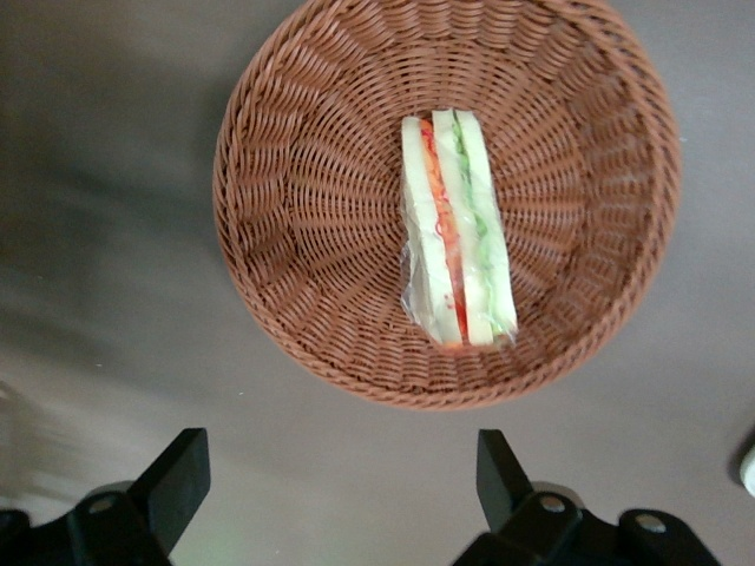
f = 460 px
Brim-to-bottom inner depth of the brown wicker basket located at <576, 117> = 1.7 inches
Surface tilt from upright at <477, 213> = 45 deg
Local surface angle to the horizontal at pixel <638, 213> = 65 deg
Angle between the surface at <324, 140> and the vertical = 85 deg
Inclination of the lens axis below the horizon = 67 deg
